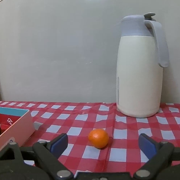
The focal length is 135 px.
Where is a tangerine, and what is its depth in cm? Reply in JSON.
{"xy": [98, 138], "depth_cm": 23.5}
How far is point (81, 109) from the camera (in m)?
0.410
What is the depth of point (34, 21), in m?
0.410
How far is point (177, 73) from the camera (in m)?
0.413
